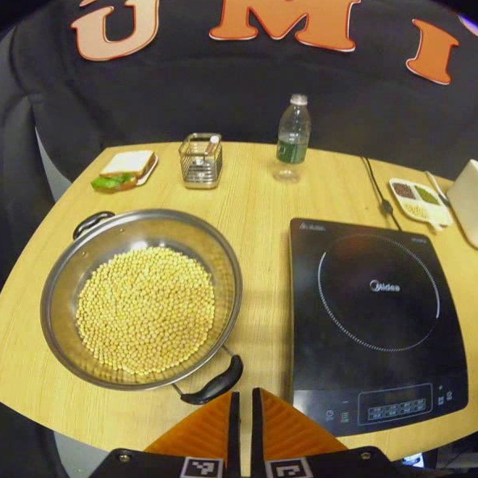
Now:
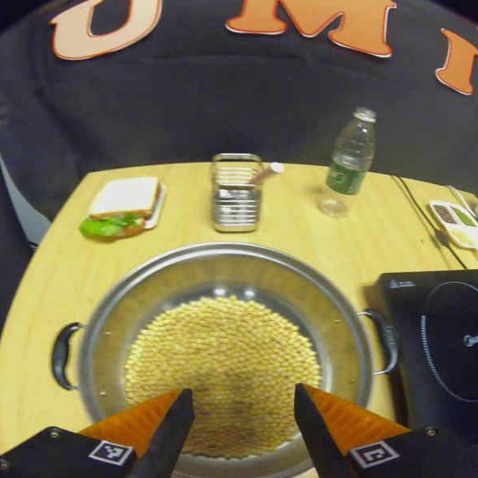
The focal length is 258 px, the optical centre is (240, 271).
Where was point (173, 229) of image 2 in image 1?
[156, 186]
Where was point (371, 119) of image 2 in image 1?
[303, 102]
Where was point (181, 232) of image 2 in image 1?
[161, 188]
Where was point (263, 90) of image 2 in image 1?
[244, 83]
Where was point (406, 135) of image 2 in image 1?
[380, 121]
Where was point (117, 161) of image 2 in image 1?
[130, 139]
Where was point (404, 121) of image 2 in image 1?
[376, 108]
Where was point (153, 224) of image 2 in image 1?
[142, 182]
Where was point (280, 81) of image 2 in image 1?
[257, 76]
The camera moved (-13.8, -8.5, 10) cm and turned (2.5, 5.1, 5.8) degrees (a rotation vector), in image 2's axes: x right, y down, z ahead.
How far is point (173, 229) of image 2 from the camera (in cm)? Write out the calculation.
Match in image 1: (156, 186)
Lens distortion: too large to triangulate
Depth by eye ~ 40.0 cm
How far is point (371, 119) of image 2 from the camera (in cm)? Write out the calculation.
Match in image 1: (303, 102)
Lens distortion: too large to triangulate
Depth by eye ~ 27.4 cm
